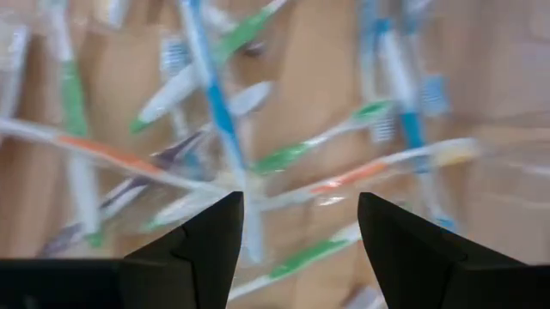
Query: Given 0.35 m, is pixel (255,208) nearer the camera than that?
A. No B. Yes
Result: B.
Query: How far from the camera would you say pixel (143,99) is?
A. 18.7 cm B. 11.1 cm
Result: A.
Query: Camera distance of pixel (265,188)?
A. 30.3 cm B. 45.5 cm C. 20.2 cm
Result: C.
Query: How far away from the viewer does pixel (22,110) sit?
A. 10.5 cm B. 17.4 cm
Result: B.
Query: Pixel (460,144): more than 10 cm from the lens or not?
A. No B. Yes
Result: B.
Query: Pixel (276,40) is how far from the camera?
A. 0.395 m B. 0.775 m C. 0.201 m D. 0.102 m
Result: C.
